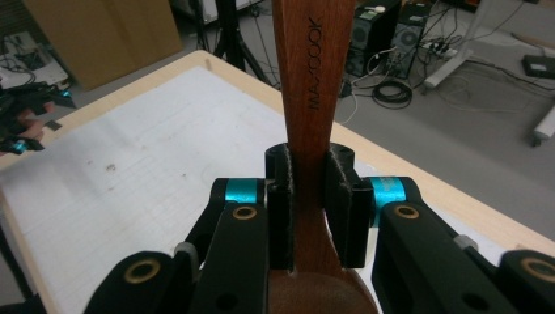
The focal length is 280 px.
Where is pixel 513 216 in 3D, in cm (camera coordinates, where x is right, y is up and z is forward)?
(95.9, -23.8, 113.9)

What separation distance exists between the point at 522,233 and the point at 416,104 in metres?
1.321

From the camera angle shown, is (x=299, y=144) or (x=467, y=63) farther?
(x=467, y=63)

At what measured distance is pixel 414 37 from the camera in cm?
156.5

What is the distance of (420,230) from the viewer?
6.2 centimetres

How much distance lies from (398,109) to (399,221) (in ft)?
5.511

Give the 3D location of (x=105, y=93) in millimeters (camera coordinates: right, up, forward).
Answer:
(-1100, 413, 1814)

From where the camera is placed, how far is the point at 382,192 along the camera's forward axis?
80mm

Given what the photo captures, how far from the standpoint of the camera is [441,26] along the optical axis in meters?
2.112

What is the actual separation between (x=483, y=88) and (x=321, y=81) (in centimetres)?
202.8

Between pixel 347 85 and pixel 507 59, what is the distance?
3.604 ft

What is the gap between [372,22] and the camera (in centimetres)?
153.3

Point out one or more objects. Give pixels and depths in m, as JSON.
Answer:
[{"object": "brown handle", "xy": [313, 79], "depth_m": 0.083}]

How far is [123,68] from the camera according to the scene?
191.2cm

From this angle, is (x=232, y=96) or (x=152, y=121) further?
(x=232, y=96)

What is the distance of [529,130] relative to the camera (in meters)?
1.428

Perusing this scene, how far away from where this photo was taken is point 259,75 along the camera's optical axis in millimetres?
1673
